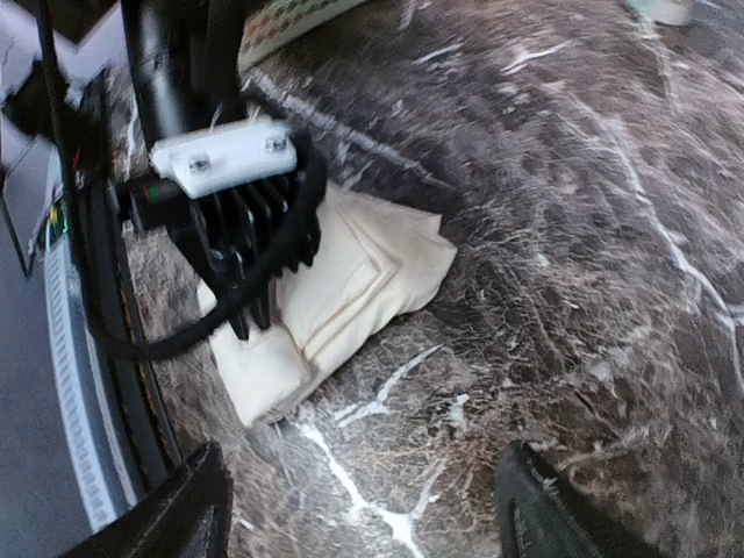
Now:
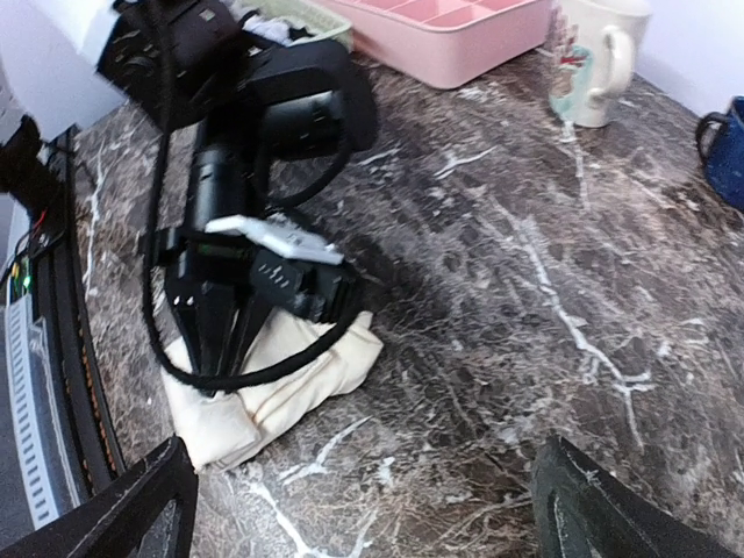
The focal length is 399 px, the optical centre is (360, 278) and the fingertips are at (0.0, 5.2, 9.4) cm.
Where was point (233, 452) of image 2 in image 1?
[278, 402]
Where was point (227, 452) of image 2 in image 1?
[272, 403]
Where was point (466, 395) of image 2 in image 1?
[554, 321]
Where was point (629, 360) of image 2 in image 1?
[733, 287]
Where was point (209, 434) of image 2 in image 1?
[251, 384]
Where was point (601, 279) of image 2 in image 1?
[700, 190]
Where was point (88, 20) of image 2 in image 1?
out of view
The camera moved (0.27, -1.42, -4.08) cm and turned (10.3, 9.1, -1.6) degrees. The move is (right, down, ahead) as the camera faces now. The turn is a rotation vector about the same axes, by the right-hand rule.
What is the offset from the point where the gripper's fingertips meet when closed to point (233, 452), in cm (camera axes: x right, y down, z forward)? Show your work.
Same point in image 1: (278, 402)
Lens distortion: too large to triangulate
Depth by eye ~ 21.8 cm
Right of the camera ~ -7.8 cm
Down from the camera ~ 10.6 cm
Offset = (right, down, depth) - fingertips = (-7.8, 10.6, 21.8) - (0.0, 5.2, 9.4) = (-7.8, 5.4, 12.4) cm
Would closing now pinch that exact spot? no
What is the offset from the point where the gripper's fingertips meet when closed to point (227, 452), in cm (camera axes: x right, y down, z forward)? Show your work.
Same point in image 1: (272, 403)
Lens distortion: too large to triangulate
Depth by eye ~ 21.6 cm
Right of the camera ~ -8.1 cm
Down from the camera ~ 10.5 cm
Offset = (right, down, depth) - fingertips = (-8.1, 10.5, 21.6) - (0.0, 5.2, 9.4) = (-8.1, 5.3, 12.2) cm
Would closing now pinch that exact spot? no
